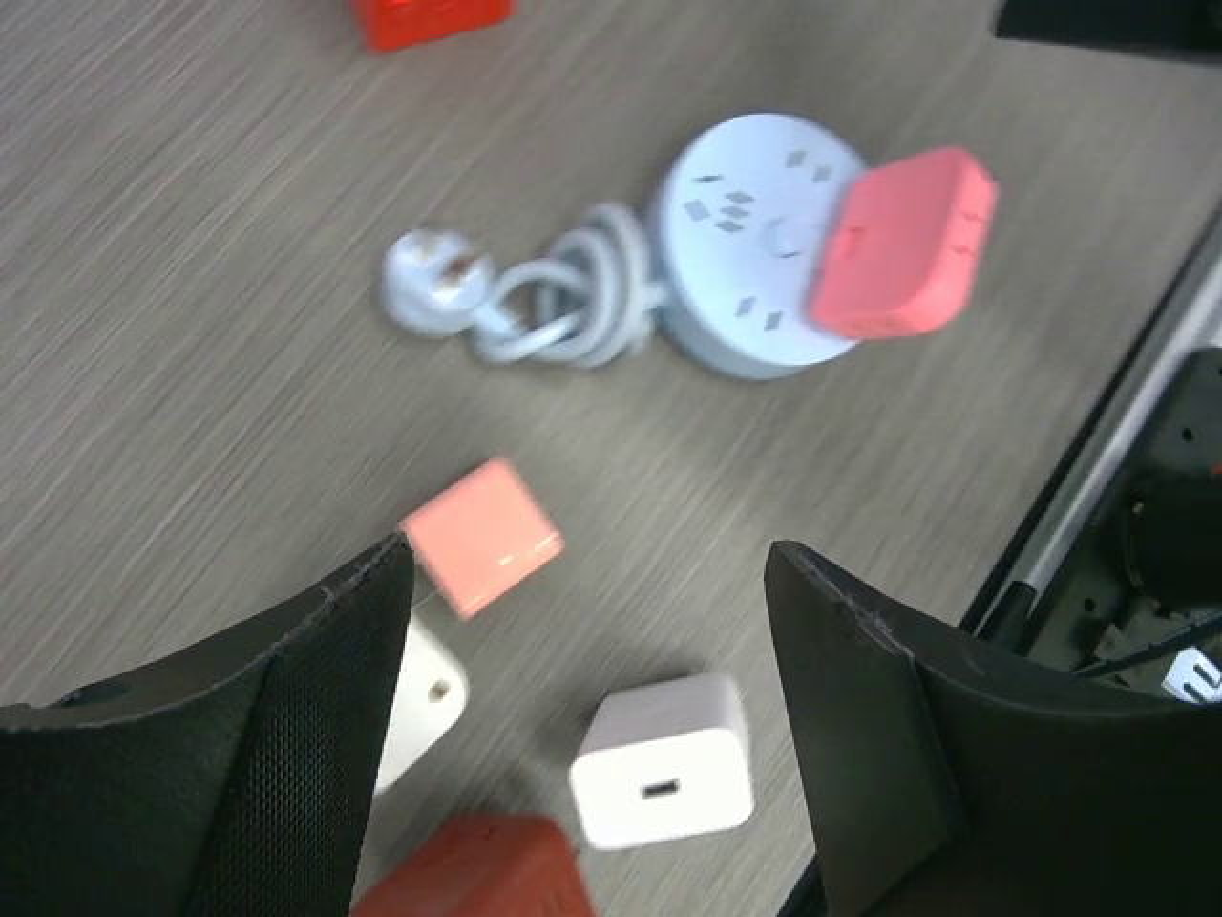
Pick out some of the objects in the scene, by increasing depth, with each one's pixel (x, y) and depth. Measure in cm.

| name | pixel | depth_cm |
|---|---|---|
| red box | [474, 866] | 23.3 |
| white box | [667, 761] | 23.4 |
| pink sticky note | [904, 253] | 25.6 |
| pink sticky note | [485, 533] | 26.1 |
| white round power strip | [741, 222] | 28.5 |

